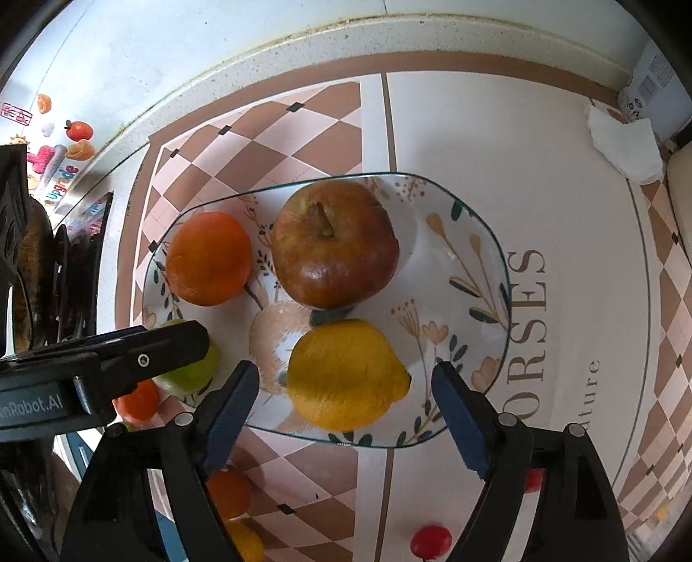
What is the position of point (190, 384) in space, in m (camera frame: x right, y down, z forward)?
(-0.107, 0.063, 0.155)

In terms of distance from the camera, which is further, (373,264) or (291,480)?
(291,480)

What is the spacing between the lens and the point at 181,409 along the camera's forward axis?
0.208 metres

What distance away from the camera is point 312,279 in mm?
117

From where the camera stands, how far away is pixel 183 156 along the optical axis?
23.8cm

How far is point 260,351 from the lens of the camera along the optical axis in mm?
179

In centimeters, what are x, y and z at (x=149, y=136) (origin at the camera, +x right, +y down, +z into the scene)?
(-28.4, -23.0, 26.1)

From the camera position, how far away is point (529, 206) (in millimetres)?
145

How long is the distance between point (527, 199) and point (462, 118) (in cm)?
8.1

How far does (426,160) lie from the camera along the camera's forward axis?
6.57 inches

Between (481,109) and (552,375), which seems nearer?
(552,375)

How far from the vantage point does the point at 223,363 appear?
186mm

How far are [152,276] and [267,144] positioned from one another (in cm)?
15.7

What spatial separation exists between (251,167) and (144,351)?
0.182 metres

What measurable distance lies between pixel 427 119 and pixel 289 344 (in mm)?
198

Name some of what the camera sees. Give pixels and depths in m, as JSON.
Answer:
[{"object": "plate", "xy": [471, 241], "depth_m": 0.134}]

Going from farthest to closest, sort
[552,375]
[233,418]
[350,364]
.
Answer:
[552,375] → [350,364] → [233,418]

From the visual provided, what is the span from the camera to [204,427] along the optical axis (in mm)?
64
